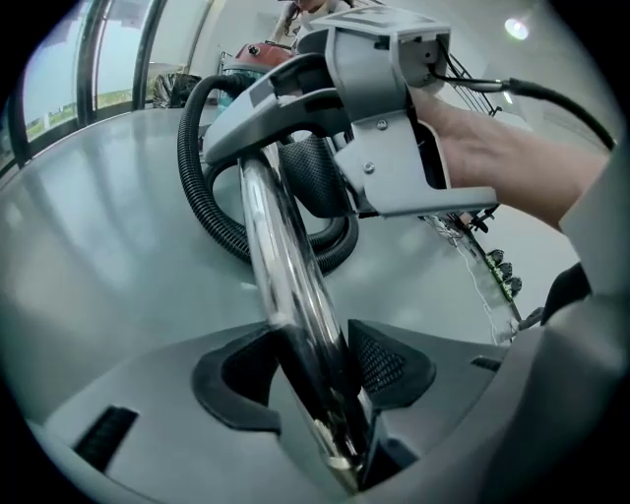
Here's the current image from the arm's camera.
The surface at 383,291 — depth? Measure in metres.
Its depth is about 0.341 metres.
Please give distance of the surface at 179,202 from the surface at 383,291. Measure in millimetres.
approx 540 millimetres
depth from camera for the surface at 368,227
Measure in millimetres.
Somewhere near 523 millimetres.
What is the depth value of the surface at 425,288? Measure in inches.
16.8 inches from the camera.
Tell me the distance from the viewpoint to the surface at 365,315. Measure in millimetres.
About 279 millimetres from the camera.
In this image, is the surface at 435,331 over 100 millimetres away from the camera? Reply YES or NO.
YES.
